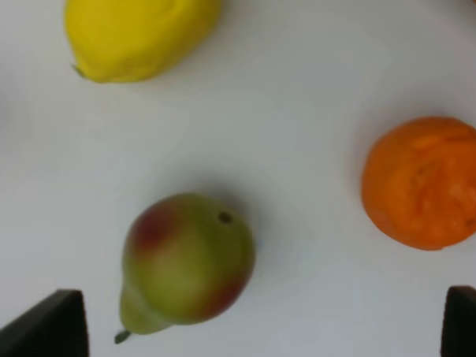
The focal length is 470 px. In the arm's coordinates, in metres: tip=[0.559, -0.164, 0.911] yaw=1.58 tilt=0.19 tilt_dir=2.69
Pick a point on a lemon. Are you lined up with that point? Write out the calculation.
Lemon: pixel (123, 39)
Going straight down, the gripper lands at: (232, 179)
Offset right in the image: about -0.052 m
Offset up in the image: about 0.077 m
Image right, in the arm's axes = (cos(yaw), sin(yaw)) = (cos(1.58), sin(1.58)) = (-0.009, 1.000)
Image up, in the arm's axes = (-sin(yaw), cos(yaw)) = (-1.000, -0.009)
Move = offset right * image right + offset up * image up = -0.052 * (-0.009, 1.000) + 0.077 * (-1.000, -0.009) = (-0.077, -0.053) m
Target = tip + move = (0.559, -0.164) + (-0.077, -0.053) = (0.482, -0.217) m
Length of the move = sqrt((-0.077)^2 + (-0.053)^2) = 0.093 m
Lined up (within 0.02 m)? 0.093 >= 0.02, so no
